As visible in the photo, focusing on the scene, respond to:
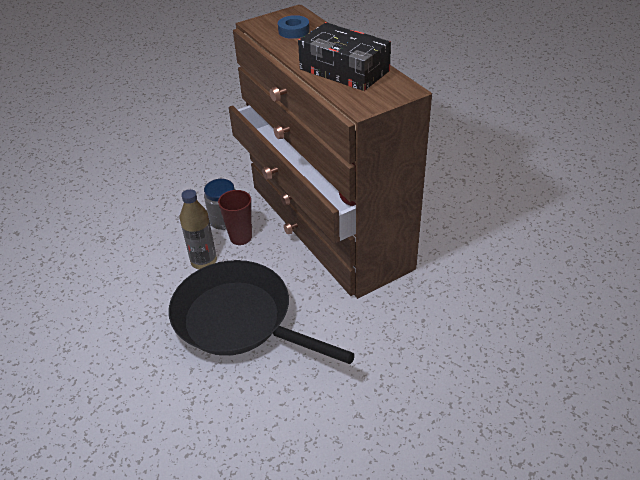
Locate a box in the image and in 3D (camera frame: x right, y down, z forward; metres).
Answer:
(344, 55), at (0.042, -0.313, 1.114)

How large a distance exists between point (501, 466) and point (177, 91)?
4.706ft

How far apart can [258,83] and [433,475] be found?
0.821 meters

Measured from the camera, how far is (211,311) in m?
1.345

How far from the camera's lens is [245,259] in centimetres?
145.7

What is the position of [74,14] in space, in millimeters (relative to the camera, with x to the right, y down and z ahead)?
(-910, -835, 2429)

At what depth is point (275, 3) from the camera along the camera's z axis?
2.433 meters

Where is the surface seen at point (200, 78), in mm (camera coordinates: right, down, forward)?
(-373, -505, 2049)

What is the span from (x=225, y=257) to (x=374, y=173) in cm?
46.0

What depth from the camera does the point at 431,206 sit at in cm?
156.4

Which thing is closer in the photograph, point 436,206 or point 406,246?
point 406,246

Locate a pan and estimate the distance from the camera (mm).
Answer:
(237, 310), 1344 mm

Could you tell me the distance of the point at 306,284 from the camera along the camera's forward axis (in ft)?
4.576

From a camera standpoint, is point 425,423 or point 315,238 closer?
point 425,423

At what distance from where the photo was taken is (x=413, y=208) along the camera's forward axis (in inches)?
50.44

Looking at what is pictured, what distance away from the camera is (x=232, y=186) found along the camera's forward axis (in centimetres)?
148.4

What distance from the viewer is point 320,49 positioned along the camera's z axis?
113.9 cm

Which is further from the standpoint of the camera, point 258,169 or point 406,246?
point 258,169

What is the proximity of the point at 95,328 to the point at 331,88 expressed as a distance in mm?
675
